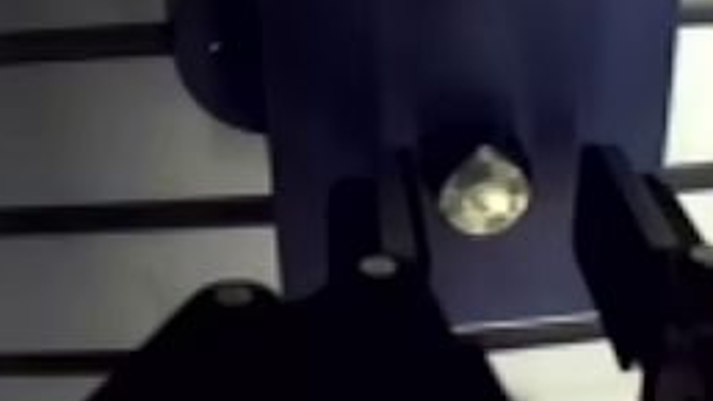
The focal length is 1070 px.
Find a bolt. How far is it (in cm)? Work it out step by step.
Location: (482, 192)
Edges: (453, 229), (515, 166)
Span in pixels = √((515 - 453)² + (229 - 166)²) = 88 px
Actual span ≈ 1.6 cm
Depth = focal length × actual span / span in pixels = 1070 × 1.6 / 88 = 19.5 cm
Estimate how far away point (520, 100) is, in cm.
18.4
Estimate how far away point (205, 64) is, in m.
0.248
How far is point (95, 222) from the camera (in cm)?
28.0
